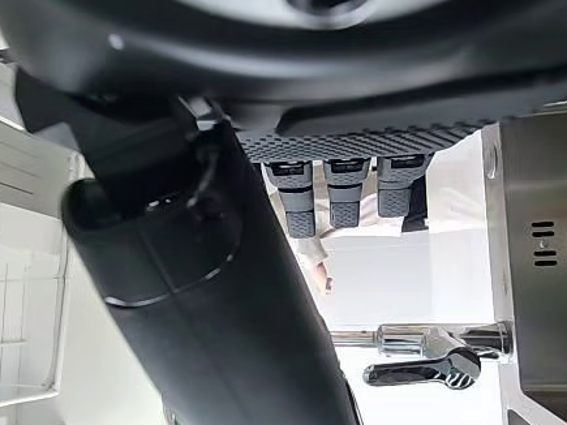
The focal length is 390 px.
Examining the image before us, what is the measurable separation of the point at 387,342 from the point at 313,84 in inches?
16.44

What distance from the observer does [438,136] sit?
0.08 m

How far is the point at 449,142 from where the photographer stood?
3.27 inches

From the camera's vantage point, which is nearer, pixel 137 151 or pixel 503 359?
pixel 137 151

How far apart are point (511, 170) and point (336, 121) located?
1.309ft

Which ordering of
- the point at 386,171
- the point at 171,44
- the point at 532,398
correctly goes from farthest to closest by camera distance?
1. the point at 532,398
2. the point at 386,171
3. the point at 171,44

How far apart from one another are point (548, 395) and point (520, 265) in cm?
12.1

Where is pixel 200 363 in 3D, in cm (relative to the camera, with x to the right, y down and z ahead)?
(-1.4, 2.5, 6.3)

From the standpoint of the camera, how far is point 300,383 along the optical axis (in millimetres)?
68

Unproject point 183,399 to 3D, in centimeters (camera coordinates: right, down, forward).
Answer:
(-1.8, 3.3, 6.7)

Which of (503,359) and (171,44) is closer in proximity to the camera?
(171,44)

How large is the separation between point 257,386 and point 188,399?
13mm

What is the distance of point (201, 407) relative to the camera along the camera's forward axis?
0.220ft

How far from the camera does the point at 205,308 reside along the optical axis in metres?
0.06

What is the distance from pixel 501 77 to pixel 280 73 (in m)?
0.03

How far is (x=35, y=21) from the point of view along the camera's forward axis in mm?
49

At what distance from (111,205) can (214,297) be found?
0.02 m

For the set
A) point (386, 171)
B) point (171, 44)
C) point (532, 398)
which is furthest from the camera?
point (532, 398)

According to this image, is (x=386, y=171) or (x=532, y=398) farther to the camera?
(x=532, y=398)

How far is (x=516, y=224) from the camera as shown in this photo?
38.8cm

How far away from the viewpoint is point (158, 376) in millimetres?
66

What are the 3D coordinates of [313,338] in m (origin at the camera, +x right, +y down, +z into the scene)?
(0.005, 0.023, 0.070)

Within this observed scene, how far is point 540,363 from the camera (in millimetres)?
351
